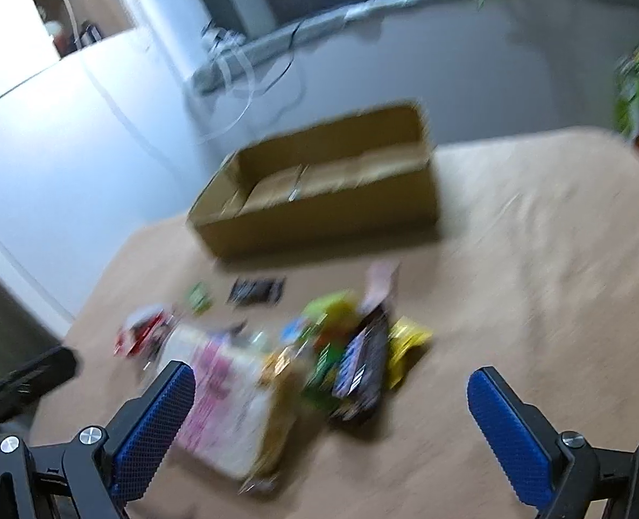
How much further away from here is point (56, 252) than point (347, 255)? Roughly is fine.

12 centimetres.

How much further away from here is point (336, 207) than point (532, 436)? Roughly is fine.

22 centimetres.

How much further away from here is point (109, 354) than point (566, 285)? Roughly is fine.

14 centimetres.

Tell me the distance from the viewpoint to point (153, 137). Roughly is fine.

66 centimetres.

